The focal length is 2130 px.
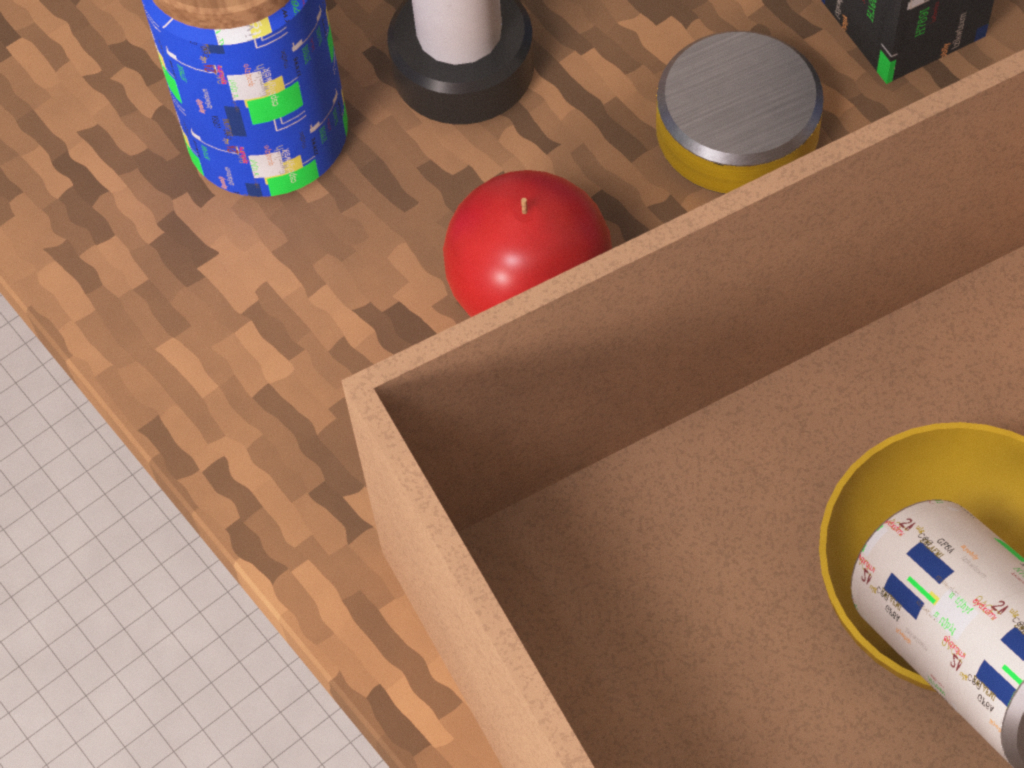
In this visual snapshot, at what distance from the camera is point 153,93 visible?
1.15m

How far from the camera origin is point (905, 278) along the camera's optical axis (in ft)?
3.39

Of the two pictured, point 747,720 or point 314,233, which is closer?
point 747,720

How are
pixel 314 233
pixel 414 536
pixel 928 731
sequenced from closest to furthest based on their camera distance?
pixel 414 536, pixel 928 731, pixel 314 233

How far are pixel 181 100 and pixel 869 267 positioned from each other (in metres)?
0.35

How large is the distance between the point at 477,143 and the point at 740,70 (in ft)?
0.47

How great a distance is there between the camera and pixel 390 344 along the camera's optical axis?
1.06 metres

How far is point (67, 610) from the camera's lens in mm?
2030

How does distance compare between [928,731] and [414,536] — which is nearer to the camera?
[414,536]

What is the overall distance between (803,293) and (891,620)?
16.9 centimetres

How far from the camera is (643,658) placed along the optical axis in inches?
38.43

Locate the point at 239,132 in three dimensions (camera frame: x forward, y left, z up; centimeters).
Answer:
(105.4, 13.5, 12.4)

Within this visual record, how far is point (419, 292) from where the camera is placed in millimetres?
1079

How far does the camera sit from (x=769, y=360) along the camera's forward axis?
103.1 centimetres

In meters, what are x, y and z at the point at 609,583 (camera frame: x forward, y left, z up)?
(0.995, -0.046, -0.093)

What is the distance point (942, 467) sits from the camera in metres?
0.99

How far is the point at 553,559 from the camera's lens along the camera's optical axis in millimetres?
1002

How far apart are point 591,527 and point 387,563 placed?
0.322 ft

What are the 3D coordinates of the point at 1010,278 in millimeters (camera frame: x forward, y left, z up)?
(1064, -249, 53)

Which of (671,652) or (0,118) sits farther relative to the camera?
(0,118)

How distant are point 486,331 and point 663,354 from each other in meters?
0.13

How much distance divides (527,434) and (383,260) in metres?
0.17

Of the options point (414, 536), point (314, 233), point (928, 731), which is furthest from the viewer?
point (314, 233)
